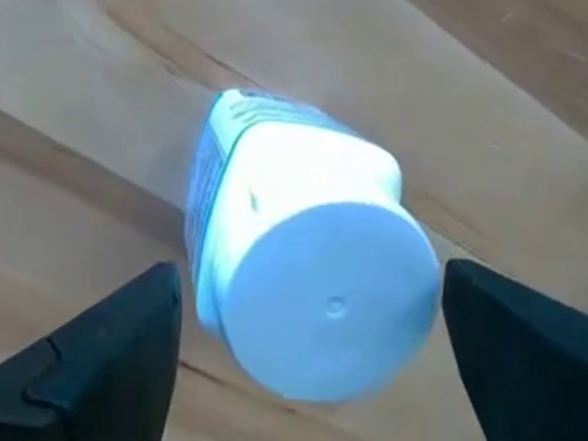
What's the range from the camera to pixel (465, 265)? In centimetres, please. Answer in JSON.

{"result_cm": 10.4}

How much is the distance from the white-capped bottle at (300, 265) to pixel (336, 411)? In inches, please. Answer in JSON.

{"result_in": 5.5}

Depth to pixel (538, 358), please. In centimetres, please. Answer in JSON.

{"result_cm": 7.9}

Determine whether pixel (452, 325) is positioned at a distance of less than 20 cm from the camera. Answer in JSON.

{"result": true}

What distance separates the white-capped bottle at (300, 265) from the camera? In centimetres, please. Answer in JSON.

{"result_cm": 9.2}

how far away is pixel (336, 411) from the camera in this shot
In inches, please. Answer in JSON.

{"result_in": 8.5}

